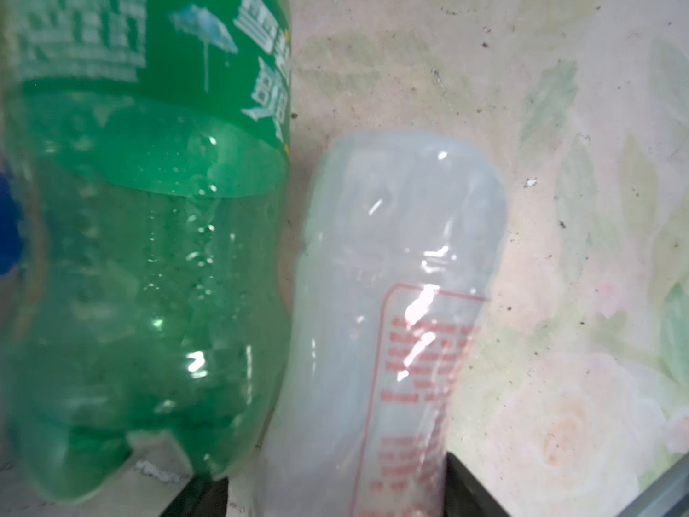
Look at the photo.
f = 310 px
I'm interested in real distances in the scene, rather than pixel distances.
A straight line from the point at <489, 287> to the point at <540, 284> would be 2.7cm long.
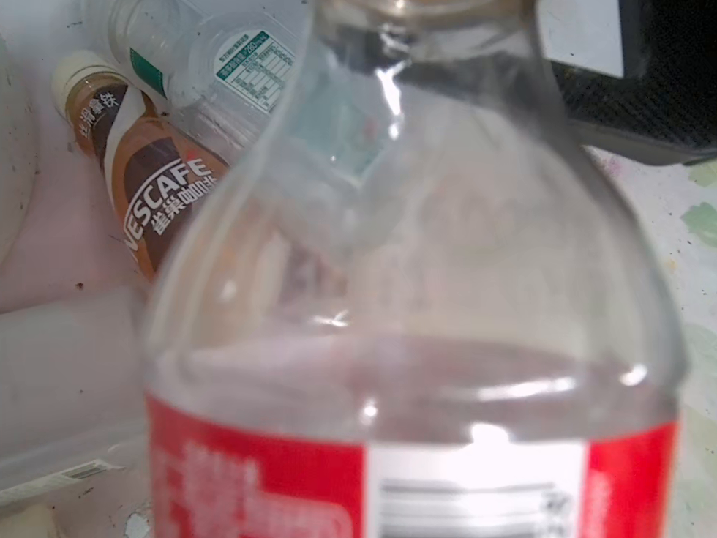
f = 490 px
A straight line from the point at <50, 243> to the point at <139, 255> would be 7.1cm long.
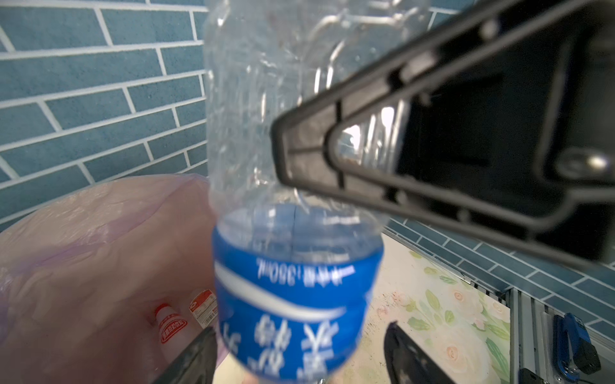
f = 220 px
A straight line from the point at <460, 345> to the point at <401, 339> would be 57.3cm long.
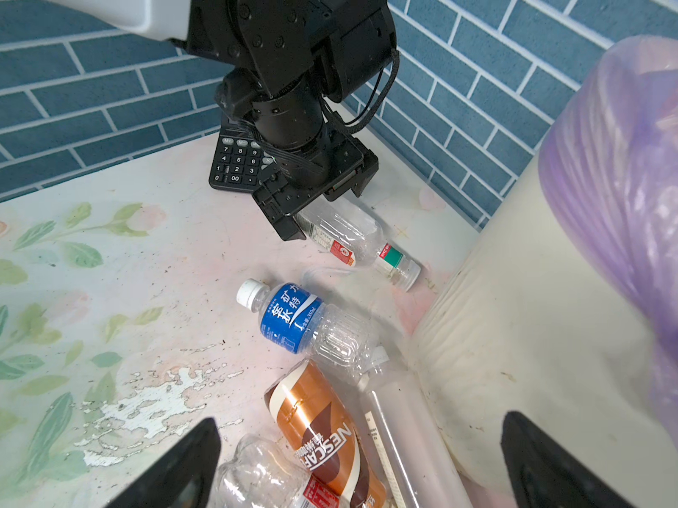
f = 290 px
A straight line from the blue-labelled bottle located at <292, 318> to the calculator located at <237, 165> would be 27.4cm long.
